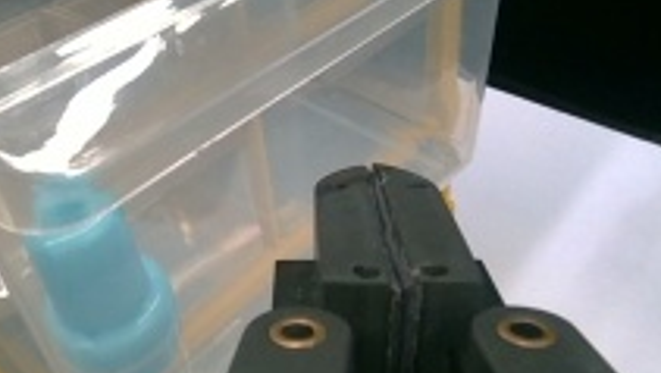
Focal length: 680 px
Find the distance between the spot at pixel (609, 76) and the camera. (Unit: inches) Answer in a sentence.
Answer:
The spot at pixel (609, 76) is at a depth of 50.9 inches.
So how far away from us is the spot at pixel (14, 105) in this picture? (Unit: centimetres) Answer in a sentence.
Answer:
The camera sees the spot at pixel (14, 105) at a depth of 6.2 centimetres.
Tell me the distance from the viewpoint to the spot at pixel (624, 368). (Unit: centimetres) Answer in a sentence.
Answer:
The depth of the spot at pixel (624, 368) is 37.3 centimetres.
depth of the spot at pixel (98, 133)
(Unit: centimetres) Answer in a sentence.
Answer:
Seen from the camera, the spot at pixel (98, 133) lies at a depth of 6.9 centimetres.
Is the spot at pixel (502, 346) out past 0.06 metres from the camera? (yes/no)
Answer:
Yes
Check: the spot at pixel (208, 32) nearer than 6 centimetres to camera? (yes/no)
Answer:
No
